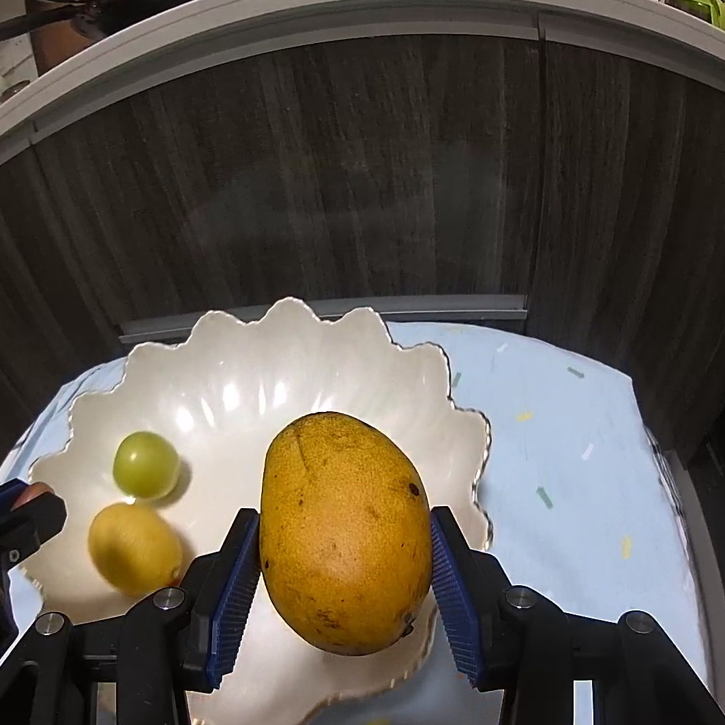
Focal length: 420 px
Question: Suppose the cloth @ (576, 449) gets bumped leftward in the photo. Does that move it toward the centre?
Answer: yes

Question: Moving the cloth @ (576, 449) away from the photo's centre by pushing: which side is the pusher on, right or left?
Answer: left

